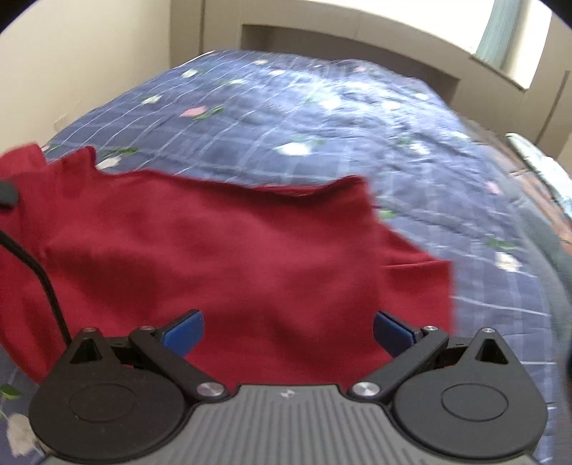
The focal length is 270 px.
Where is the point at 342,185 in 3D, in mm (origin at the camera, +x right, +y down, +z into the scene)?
(53, -65, 258)

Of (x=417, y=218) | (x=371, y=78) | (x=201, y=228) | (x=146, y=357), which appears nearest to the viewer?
(x=146, y=357)

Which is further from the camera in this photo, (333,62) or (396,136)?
(333,62)

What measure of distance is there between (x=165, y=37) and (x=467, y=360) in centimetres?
211.6

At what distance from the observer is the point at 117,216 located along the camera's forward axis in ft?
0.755

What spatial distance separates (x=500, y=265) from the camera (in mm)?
270

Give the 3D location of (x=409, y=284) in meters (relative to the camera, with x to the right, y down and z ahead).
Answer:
(0.101, 0.030, 0.206)

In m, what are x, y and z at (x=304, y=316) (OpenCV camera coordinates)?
(0.011, 0.048, 0.188)

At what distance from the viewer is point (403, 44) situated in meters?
1.060

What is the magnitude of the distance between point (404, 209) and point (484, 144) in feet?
2.537

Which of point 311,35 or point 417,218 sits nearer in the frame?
point 417,218

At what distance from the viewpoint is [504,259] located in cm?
27.9

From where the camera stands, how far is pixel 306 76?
2.319 feet

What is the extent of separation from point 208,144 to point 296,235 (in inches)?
9.04

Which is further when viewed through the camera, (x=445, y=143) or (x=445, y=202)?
(x=445, y=143)

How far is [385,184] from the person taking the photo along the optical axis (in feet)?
1.107

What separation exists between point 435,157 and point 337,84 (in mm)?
424

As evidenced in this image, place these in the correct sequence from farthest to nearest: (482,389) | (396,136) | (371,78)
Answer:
(371,78) → (396,136) → (482,389)

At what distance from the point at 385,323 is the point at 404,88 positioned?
3.116ft

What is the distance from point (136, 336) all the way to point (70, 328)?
153 mm

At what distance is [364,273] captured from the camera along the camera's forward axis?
20.0cm

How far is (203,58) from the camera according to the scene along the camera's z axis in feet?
2.617

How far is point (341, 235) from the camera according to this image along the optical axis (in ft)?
0.762
